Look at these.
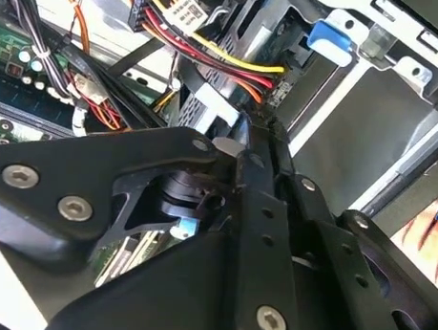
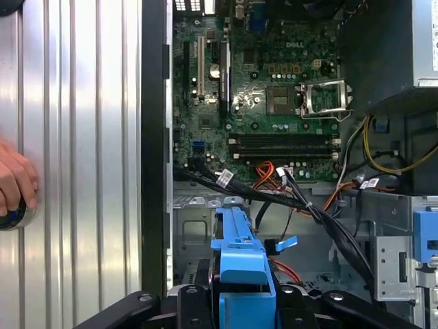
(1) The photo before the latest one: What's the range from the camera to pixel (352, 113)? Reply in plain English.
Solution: Estimated at 0.235 metres.
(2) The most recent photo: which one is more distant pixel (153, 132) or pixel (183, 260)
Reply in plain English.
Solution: Probably pixel (183, 260).
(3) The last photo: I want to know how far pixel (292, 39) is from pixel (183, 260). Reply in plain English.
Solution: I'd say 0.368 metres.
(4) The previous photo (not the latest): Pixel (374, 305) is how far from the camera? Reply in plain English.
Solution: It's 0.076 metres away.
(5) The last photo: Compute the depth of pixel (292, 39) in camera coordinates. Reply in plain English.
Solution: That's 0.404 metres.
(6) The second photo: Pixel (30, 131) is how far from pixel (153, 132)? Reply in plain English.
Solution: roughly 0.288 metres
